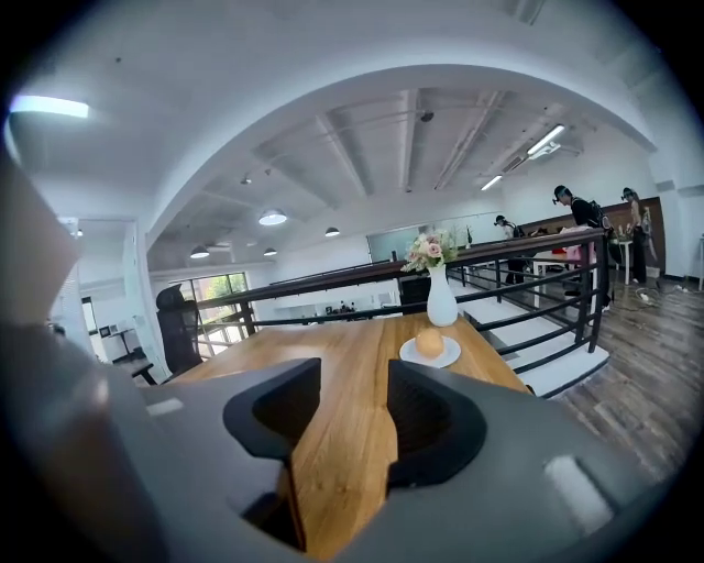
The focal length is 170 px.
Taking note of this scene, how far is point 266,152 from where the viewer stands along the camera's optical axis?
8.238 ft

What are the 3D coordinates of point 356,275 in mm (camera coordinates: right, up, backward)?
(10, 16, -820)

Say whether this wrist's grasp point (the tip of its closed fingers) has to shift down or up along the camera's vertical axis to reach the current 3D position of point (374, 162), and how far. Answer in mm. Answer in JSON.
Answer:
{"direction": "up", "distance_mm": 3097}

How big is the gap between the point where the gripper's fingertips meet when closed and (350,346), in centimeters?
44.5

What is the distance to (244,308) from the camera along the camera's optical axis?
1074 millimetres

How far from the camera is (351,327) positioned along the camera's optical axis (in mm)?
689

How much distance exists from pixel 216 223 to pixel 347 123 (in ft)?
15.141

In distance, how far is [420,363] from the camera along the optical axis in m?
0.347

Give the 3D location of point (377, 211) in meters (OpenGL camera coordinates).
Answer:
(0.783, 2.290, -5.412)

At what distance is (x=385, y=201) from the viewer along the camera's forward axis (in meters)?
5.327

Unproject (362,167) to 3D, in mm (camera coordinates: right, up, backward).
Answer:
(203, 2992, -3987)

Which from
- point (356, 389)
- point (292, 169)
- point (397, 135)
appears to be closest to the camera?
point (356, 389)

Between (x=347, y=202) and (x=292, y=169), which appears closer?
(x=292, y=169)

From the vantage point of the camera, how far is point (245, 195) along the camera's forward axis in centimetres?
353.9

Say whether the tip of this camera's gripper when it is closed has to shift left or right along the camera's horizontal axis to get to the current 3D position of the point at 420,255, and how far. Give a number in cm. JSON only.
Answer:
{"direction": "right", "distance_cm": 21.4}

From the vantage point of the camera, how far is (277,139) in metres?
2.290

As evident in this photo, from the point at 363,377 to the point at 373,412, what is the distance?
0.356 ft

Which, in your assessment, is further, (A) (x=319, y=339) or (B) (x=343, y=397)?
(A) (x=319, y=339)

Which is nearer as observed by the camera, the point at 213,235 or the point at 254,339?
the point at 254,339

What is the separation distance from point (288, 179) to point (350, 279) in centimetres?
384.7

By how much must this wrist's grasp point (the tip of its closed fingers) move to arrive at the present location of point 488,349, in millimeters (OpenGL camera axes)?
(335, -120, -217)

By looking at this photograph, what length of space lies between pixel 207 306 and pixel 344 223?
16.682 feet

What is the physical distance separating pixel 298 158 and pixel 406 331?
13.245 feet

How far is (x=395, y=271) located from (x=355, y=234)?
5058mm

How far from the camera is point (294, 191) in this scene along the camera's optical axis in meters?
4.106

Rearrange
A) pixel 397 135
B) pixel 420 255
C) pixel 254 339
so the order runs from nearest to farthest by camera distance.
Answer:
pixel 420 255 < pixel 254 339 < pixel 397 135

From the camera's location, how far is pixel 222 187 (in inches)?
113.79
